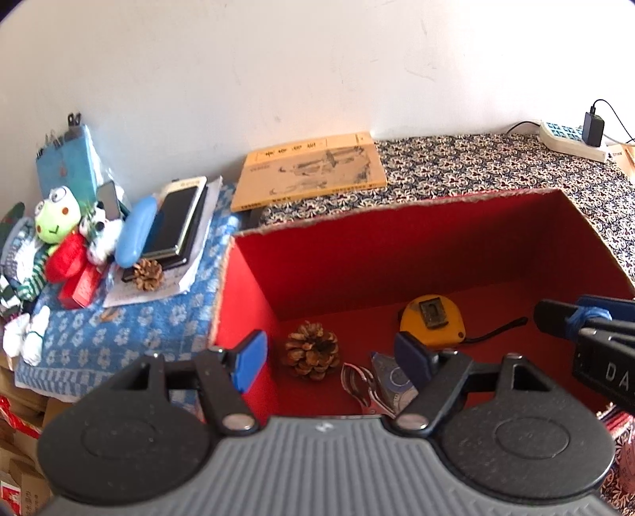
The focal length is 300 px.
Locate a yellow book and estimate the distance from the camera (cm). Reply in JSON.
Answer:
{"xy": [314, 171], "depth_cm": 46.7}

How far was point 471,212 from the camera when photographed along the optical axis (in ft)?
0.67

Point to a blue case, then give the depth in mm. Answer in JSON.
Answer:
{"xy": [137, 230], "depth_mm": 417}

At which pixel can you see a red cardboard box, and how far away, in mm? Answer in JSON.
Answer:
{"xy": [254, 286], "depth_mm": 240}

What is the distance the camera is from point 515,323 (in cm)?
24.4

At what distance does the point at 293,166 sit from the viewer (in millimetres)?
489

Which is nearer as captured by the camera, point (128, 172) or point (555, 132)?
point (555, 132)

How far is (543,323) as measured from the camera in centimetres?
12.8

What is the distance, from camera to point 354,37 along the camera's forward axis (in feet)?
1.28

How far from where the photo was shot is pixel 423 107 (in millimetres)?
485

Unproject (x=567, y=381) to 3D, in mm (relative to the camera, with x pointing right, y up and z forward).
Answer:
(227, -111, 194)

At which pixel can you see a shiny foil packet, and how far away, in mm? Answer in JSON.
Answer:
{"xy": [381, 383], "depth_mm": 230}

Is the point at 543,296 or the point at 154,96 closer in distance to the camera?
the point at 543,296

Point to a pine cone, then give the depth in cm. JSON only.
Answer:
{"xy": [312, 349], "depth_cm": 23.9}

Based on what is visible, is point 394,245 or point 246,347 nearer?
point 246,347

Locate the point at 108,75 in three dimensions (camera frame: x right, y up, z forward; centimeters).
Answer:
(-44.2, 38.1, 37.9)

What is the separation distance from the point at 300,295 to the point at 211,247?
0.731 feet

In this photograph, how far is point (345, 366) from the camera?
0.792 feet

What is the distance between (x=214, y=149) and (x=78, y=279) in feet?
1.24

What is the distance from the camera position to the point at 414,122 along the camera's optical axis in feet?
1.67

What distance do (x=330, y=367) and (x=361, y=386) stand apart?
3.2 cm

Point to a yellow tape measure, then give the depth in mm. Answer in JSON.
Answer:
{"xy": [433, 318], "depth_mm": 251}

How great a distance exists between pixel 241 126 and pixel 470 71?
1.487 ft
